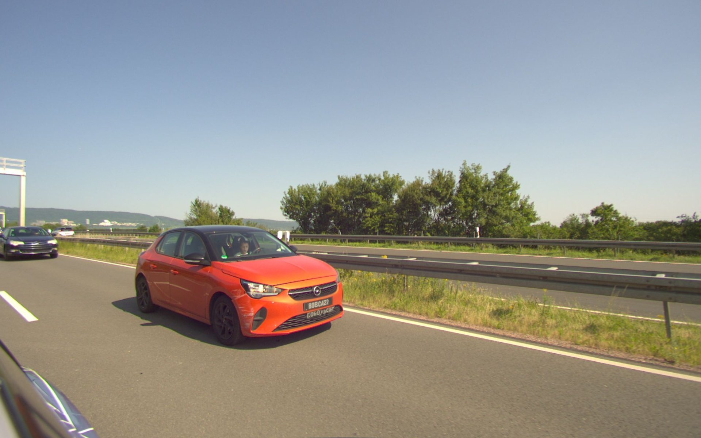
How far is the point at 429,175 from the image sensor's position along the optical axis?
28.5m

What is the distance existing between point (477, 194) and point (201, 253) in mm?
22412

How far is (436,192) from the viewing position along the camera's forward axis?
1036 inches

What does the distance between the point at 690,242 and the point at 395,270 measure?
58.9 feet

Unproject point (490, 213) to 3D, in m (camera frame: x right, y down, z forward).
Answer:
(9.98, -0.31, 25.06)

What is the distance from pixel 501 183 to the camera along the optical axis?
25561mm

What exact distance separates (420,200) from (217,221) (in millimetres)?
31024

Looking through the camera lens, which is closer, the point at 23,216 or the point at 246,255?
the point at 246,255

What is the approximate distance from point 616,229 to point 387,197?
50.0 feet

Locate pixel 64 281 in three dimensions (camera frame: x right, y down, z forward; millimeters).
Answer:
(-7485, 1640, 9705)

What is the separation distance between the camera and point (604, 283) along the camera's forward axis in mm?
4997

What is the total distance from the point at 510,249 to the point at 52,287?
22.6 m

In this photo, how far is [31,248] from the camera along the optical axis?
1747cm

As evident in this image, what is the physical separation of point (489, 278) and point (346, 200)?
2760 centimetres

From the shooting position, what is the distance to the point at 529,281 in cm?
557

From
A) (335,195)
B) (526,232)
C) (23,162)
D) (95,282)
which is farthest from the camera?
(23,162)

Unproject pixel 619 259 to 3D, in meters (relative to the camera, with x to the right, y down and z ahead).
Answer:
(11.90, 1.76, 15.81)

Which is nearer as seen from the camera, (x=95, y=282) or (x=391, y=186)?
(x=95, y=282)

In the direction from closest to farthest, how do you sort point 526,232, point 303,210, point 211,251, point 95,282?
point 211,251
point 95,282
point 526,232
point 303,210

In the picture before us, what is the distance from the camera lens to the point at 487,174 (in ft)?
83.9

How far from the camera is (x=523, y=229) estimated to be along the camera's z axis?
76.4 ft

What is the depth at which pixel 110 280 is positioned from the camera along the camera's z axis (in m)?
9.59

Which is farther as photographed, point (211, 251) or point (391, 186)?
point (391, 186)
